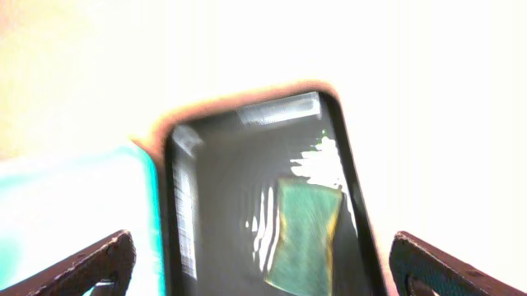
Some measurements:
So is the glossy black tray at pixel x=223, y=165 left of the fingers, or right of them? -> left
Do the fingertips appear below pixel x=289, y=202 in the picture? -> yes
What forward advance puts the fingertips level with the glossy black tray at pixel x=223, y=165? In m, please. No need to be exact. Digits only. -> 0.19
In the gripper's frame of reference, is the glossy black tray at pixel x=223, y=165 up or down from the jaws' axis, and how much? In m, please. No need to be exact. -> 0.07 down
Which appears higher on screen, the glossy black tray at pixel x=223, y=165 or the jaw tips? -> the glossy black tray at pixel x=223, y=165
